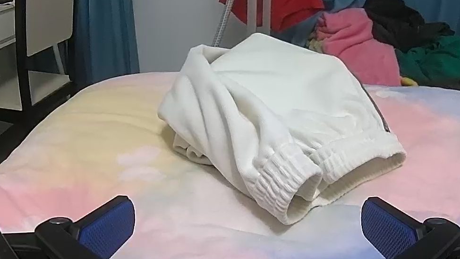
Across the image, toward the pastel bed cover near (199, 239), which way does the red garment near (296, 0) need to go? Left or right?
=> Left
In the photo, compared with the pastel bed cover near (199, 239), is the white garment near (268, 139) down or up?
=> Up
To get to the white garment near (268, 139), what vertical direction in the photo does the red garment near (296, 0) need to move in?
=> Down
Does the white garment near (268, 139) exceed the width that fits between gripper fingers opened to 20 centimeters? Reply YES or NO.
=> YES
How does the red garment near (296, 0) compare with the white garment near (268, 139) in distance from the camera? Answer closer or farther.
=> Farther
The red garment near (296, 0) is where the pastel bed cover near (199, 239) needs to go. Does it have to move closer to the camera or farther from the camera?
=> Farther
